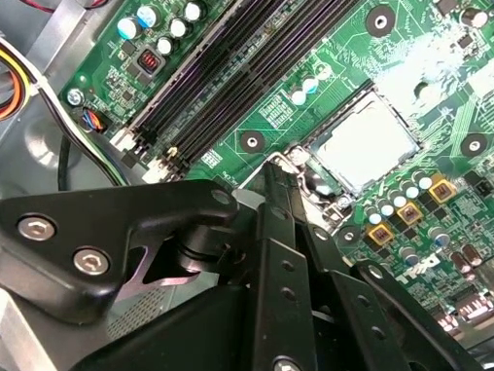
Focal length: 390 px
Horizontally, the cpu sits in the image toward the right.
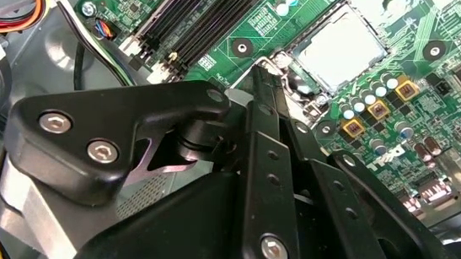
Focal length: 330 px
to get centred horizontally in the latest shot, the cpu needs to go left.
